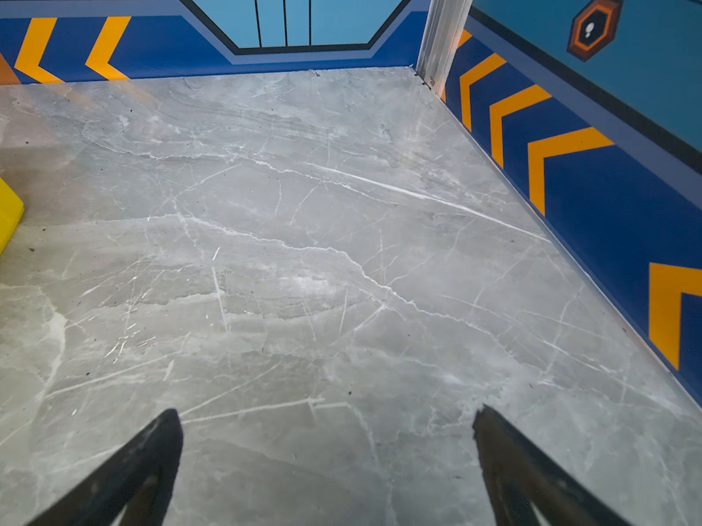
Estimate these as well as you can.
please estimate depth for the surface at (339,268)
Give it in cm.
That's 22.4 cm.
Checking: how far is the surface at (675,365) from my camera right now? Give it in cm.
Depth: 25.1 cm.
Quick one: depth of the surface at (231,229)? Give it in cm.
It's roughly 23.5 cm from the lens.
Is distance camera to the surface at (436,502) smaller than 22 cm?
Yes
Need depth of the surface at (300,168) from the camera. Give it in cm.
28.7 cm or so.
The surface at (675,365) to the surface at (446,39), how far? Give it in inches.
Close to 17.2 in.
